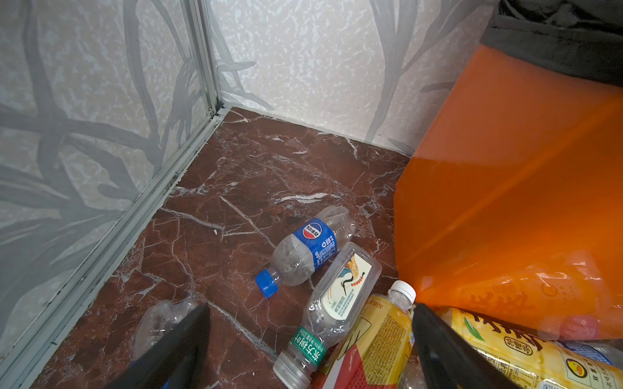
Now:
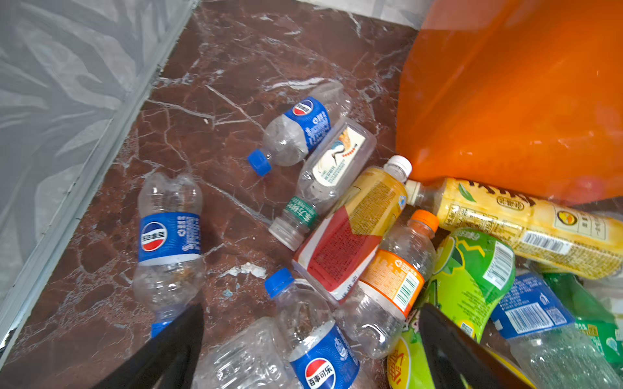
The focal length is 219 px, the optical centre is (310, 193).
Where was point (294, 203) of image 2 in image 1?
[302, 336]
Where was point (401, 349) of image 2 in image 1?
out of view
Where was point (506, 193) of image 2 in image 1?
[511, 332]
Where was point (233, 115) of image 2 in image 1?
[242, 226]
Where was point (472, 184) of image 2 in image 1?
[477, 319]
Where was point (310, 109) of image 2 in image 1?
[319, 233]
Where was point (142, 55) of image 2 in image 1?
[162, 160]
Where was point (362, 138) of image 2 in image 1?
[369, 266]
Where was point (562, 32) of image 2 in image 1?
[541, 234]
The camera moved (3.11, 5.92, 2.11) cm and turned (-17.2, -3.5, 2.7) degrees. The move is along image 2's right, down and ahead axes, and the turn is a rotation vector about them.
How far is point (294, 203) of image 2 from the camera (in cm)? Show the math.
Same point in image 1: (302, 336)
Lens distortion: small, but non-square pixels can throw off triangulation
Estimated depth ≈ 25.1 cm
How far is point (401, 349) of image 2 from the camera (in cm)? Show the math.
Same point in image 1: out of view, so can't triangulate
Estimated depth ≈ 21.0 cm
